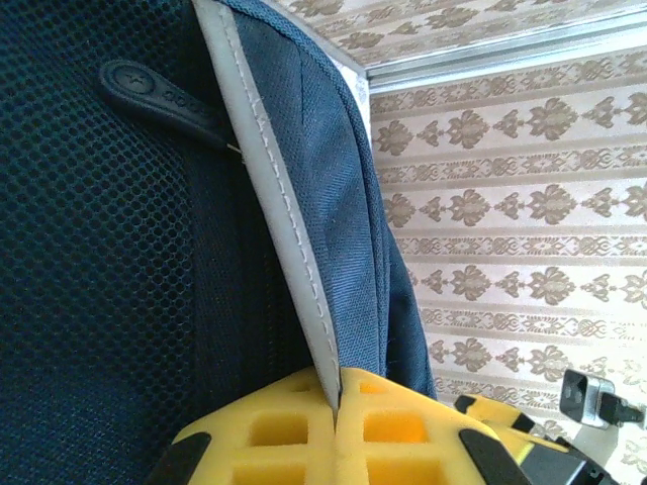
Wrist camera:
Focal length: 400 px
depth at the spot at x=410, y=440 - 7.1 cm
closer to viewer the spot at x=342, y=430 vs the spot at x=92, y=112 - the spot at x=342, y=430
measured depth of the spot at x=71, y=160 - 8.5 cm
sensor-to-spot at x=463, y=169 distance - 72.1 cm
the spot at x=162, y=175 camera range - 9.5 cm
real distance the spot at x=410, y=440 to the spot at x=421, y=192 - 72.2 cm
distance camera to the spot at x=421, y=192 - 76.1 cm
